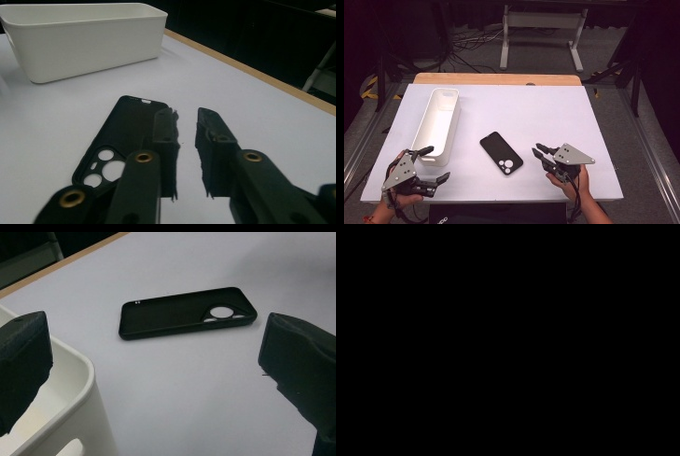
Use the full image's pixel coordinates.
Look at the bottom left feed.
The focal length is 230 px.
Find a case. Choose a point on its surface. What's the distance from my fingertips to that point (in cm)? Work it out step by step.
Where the fingertips would meet: at (159, 335), depth ~ 11.2 cm
Case: at (188, 312), depth ~ 31.1 cm
Ahead = object depth - fingertip depth = 31.1 - 11.2 = 19.9 cm
Right of the fingertips ~ 5.7 cm
Down from the fingertips ~ -2.7 cm
Straight-line distance = sqrt(ahead**2 + right**2 + down**2) = sqrt(19.9**2 + 5.7**2 + (-2.7)**2) = 20.9 cm
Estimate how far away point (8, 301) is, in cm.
42.7
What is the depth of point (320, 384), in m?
0.066
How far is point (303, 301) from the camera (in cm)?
29.8
